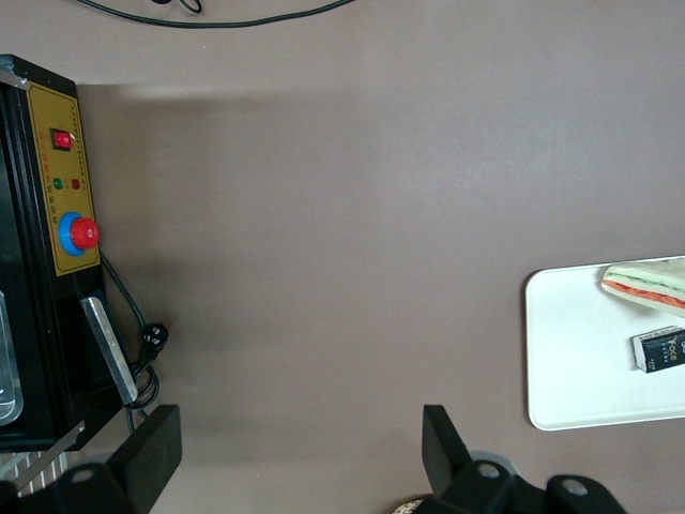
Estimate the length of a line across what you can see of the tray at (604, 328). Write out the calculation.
True span ≈ 25.4 cm
Opposite edges: (603, 264), (607, 424)
Span in pixels = √((607 − 603)² + (424 − 264)²) = 160 px
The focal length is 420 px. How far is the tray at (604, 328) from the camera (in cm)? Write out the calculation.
Depth = focal length × true span ÷ span in pixels = 420 × 25.4 ÷ 160 = 66.7 cm
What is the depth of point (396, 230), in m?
0.59
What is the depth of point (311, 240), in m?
0.59
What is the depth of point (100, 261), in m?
0.57
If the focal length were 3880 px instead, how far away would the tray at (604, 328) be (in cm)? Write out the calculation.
Depth = focal length × true span ÷ span in pixels = 3880 × 25.4 ÷ 160 = 616.0 cm
